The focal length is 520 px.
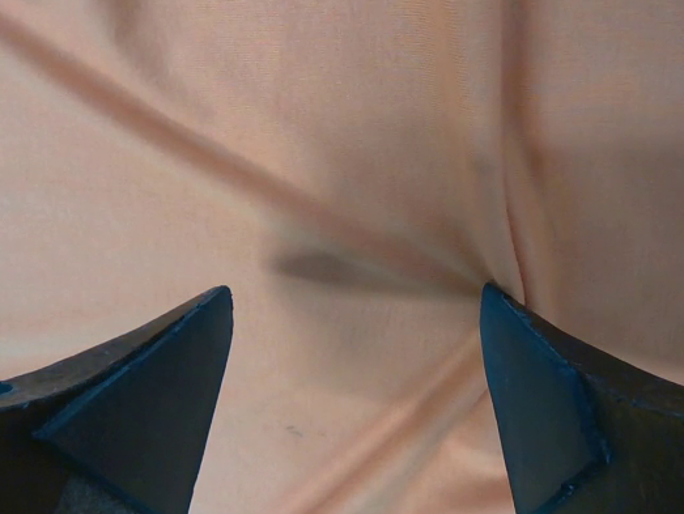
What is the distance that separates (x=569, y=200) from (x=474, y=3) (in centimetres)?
5.4

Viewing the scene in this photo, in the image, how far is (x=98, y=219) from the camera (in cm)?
18.1

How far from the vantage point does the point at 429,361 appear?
16.5 centimetres

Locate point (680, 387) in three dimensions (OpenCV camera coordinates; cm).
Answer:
(5.2, 2.0, 7.7)

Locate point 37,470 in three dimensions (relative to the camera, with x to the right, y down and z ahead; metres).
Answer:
(-0.038, 0.027, 0.068)

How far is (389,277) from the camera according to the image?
15.6 cm

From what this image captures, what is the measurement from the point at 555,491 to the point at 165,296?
0.14 metres

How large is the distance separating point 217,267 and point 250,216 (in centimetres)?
2.5

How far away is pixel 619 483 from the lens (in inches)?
2.52

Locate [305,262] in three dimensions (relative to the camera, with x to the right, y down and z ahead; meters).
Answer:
(-0.011, 0.002, 0.163)

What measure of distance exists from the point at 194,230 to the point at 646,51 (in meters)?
0.14

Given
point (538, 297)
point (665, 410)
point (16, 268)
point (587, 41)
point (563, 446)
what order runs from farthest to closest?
point (16, 268) → point (538, 297) → point (587, 41) → point (563, 446) → point (665, 410)

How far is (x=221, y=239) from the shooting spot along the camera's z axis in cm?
16.9

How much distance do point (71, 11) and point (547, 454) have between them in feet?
0.55

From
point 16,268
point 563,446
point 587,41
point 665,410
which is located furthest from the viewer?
point 16,268

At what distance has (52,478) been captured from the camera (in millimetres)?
71

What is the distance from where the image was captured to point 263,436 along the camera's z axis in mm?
207

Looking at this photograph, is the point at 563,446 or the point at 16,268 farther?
the point at 16,268

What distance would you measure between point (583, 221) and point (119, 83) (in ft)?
0.45

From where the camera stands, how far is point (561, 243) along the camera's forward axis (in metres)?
0.13

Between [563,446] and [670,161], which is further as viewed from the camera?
[670,161]

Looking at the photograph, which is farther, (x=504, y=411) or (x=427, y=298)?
(x=427, y=298)

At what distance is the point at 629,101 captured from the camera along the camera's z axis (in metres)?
0.11
